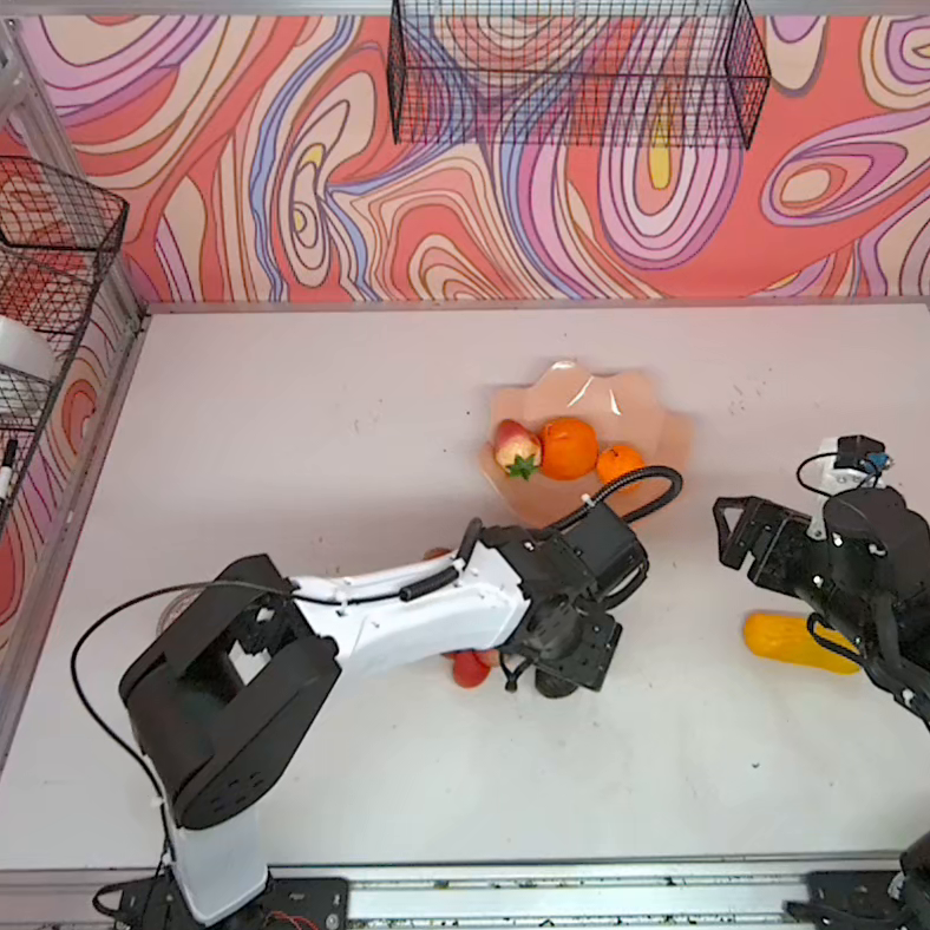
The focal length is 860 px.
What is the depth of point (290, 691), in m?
0.455
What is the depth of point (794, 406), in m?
1.126
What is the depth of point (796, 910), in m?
0.749
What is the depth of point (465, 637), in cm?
60.0
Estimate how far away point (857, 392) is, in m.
1.144
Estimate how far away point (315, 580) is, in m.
0.516
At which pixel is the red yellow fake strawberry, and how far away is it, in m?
(515, 449), 0.990 m
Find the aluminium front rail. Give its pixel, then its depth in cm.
(649, 924), 76.0 cm
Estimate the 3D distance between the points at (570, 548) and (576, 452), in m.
0.313
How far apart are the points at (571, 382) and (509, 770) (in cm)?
45.8
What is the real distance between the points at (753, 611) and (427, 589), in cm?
50.1
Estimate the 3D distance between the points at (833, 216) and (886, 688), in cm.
76.7
